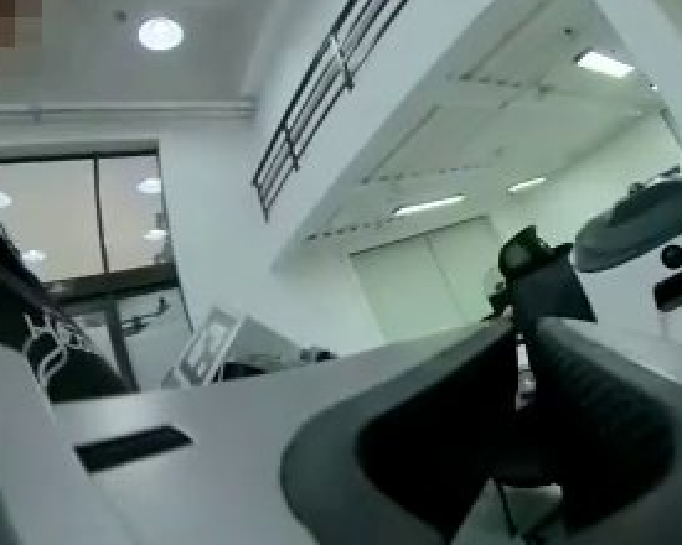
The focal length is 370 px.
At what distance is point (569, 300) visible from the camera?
1380 millimetres

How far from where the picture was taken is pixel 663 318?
26.67 inches

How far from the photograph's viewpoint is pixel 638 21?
37.28 inches

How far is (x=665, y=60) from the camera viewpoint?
912 mm

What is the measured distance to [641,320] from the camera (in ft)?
2.35

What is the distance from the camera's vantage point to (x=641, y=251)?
0.67 metres
